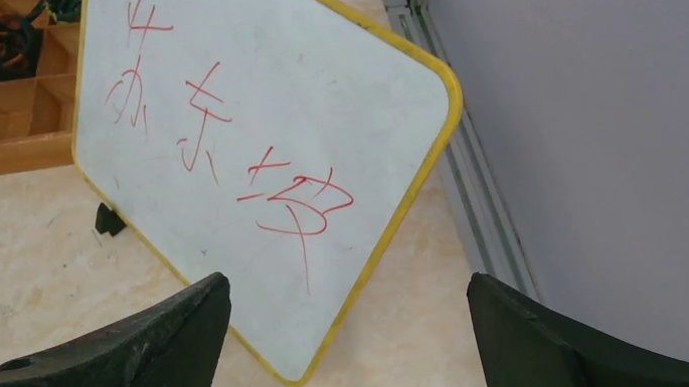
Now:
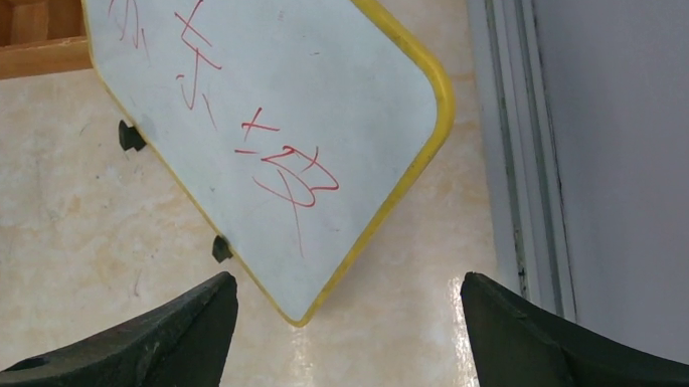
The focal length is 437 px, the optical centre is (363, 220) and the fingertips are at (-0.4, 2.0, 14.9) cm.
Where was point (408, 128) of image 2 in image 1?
[423, 123]
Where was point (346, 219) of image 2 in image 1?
[360, 233]
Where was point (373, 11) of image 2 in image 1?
[387, 34]
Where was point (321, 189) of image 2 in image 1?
[334, 209]
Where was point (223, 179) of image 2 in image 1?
[219, 235]
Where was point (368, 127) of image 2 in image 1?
[384, 133]
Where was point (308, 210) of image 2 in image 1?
[318, 237]
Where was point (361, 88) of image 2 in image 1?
[377, 101]
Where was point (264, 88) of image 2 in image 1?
[276, 127]
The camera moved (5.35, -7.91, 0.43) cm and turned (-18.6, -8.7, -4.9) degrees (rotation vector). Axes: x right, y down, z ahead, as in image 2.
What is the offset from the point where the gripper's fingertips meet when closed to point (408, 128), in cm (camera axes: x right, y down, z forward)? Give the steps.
In image 1: (423, 123)
Lens distortion: small
Without the rotation = (423, 123) rotated by (18.6, 8.7, 4.9) degrees = (523, -41)
Shift in y = -41 - 128 = -169 px
Pixels from centre = -41 - 220 = -261 px
Depth = (focal length * move down - pixels from centre * move ahead) / shift = (437 * (-7.91) - (-261) * 0.43) / (-169) = (-3456.67 - (-112.23)) / (-169) = -3344.44 / (-169) = 19.8 cm
Right of the camera = (x - centre x) * depth / focal length = (408 - 363) * 19.8 / 437 = 2.0 cm
Down from the camera = (y - centre y) * depth / focal length = (128 - 220) * 19.8 / 437 = -4.2 cm
Offset = (right, down, depth) - fingertips = (2.0, -4.2, 19.8) - (-0.4, 2.0, 14.9) = (2.4, -6.2, 4.9) cm
Between the fingers? no
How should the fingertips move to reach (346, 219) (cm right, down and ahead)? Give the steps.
In image 1: (360, 233)
Lens distortion: small
Without the rotation = (360, 233) rotated by (18.6, 8.7, 4.9) degrees = (434, 89)
Shift in y = 89 - 219 = -130 px
Pixels from centre = 89 - 220 = -131 px
Depth = (focal length * move down - pixels from centre * move ahead) / shift = (437 * (-7.91) - (-131) * 0.43) / (-130) = (-3456.67 - (-56.33)) / (-130) = -3400.34 / (-130) = 26.2 cm
Right of the camera = (x - centre x) * depth / focal length = (346 - 363) * 26.2 / 437 = -1.0 cm
Down from the camera = (y - centre y) * depth / focal length = (219 - 220) * 26.2 / 437 = -0.1 cm
Offset = (right, down, depth) - fingertips = (-1.0, -0.1, 26.2) - (-0.4, 2.0, 14.9) = (-0.6, -2.1, 11.3) cm
Between the fingers? no
